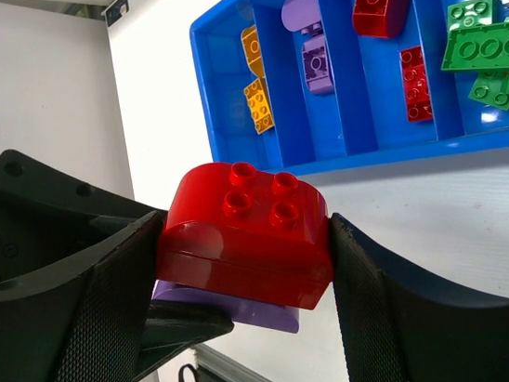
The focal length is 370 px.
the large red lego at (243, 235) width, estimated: 6 cm.
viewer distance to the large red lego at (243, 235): 12 cm.
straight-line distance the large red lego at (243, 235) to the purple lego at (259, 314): 4 cm.
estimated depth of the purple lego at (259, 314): 14 cm.
